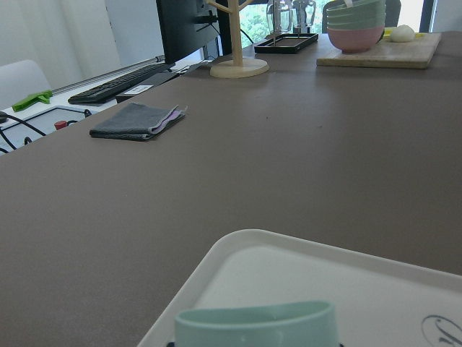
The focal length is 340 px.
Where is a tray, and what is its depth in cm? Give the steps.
Pixel: (289, 43)
Edge pixels: (256, 45), (312, 43)
Size in the image = √((312 - 256)² + (45 - 43)²) = 56 px
Actual size ≈ 17.0 cm
Depth = focal length × actual size / size in the image = 340 × 17.0 / 56 = 103.2 cm
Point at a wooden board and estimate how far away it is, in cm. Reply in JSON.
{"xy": [413, 54], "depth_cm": 74.4}
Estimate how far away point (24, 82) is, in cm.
176.7
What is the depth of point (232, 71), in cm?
79.2
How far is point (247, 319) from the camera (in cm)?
21.7
